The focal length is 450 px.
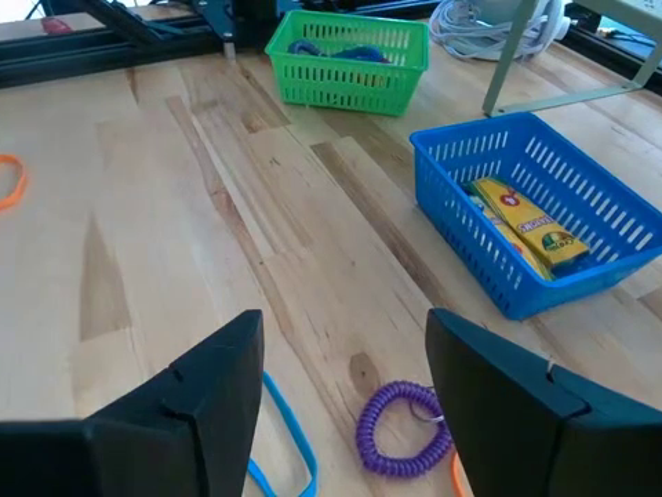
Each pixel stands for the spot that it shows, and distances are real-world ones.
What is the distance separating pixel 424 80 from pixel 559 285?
0.341 m

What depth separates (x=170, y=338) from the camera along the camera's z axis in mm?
268

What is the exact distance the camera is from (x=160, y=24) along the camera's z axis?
1.697 feet

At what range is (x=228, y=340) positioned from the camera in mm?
84

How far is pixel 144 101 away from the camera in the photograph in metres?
0.451

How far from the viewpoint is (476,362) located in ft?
0.269

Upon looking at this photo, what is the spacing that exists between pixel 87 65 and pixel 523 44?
50.3 cm

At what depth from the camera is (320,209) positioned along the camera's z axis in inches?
13.97

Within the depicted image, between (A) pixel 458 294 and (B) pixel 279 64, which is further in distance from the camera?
(B) pixel 279 64

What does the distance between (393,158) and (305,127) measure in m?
0.093

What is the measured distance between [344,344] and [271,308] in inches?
2.07

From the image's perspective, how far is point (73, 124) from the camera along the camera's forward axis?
0.415 metres

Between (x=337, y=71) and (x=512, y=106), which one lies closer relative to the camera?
(x=337, y=71)

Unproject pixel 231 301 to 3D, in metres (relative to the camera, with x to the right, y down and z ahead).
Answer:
(-0.066, 0.035, 0.290)

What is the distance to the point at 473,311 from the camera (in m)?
0.297

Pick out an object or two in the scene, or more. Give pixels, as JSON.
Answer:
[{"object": "thin blue band", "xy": [280, 442]}]

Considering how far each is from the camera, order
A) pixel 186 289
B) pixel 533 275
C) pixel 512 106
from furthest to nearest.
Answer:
1. pixel 512 106
2. pixel 186 289
3. pixel 533 275

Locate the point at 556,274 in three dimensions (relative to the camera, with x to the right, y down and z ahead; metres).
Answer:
(0.154, 0.018, 0.313)
